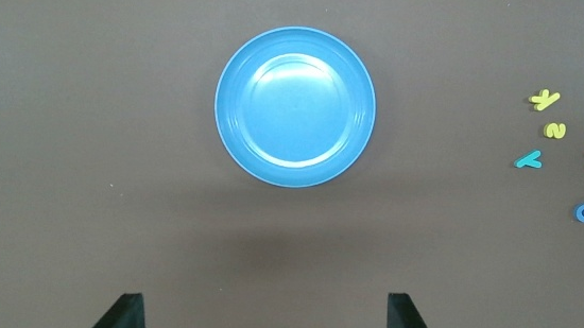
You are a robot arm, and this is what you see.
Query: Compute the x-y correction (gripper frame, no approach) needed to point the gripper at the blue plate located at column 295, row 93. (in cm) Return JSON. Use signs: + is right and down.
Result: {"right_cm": 1.3, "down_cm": -9.7}
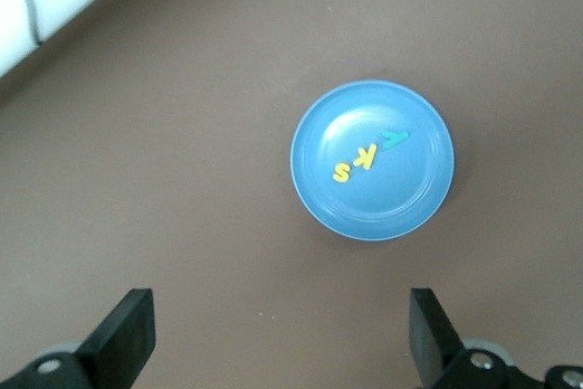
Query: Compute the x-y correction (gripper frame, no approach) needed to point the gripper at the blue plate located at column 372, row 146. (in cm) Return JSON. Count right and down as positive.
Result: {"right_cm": 8.6, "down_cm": -1.4}
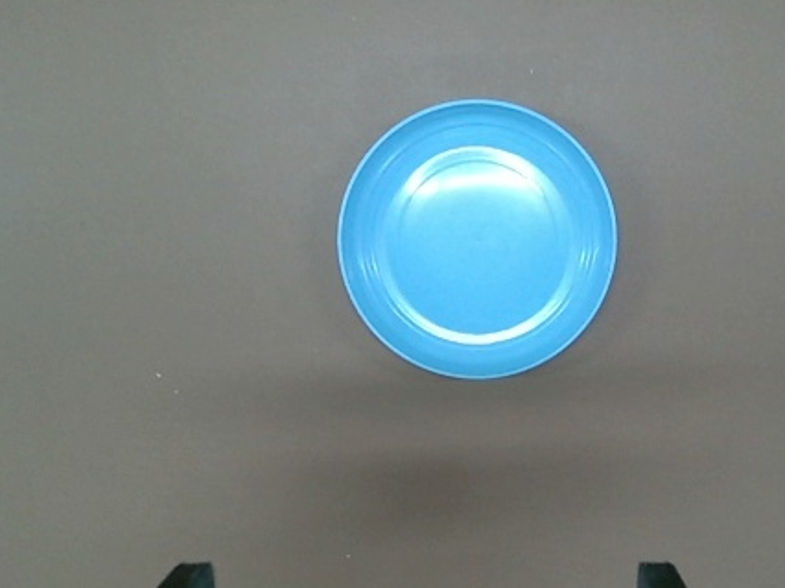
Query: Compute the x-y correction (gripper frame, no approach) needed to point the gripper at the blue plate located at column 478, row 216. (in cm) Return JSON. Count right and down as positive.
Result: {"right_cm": 1.3, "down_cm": -9.7}
